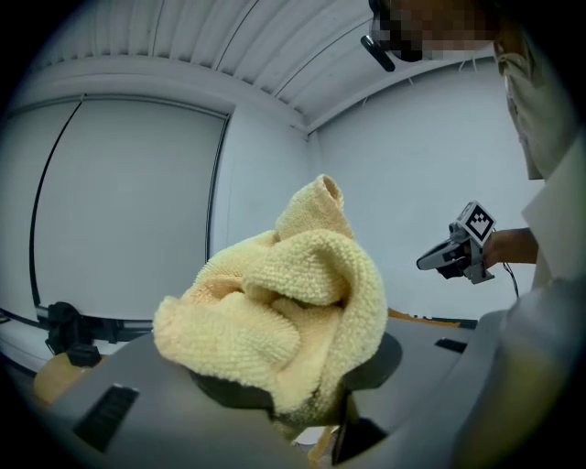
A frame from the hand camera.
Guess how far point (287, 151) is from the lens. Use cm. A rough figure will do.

Close to 143 centimeters.

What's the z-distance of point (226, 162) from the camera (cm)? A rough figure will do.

Estimated at 100 centimeters.

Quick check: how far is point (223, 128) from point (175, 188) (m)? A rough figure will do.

Roughly 0.81 meters.

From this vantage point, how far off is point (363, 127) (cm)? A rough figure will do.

Maybe 117 centimeters.

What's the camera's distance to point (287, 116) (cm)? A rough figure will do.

Roughly 136 centimeters from the viewpoint.

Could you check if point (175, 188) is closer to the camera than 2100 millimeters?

yes

